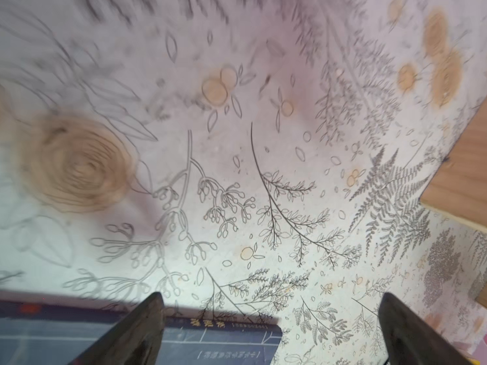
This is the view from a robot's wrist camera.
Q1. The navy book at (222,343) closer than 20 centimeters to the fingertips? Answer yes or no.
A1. Yes

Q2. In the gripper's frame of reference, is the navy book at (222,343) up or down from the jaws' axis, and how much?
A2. Down by 6.8 centimeters

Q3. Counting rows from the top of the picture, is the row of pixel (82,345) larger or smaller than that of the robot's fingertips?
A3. Larger

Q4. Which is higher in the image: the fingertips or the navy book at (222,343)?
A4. The fingertips

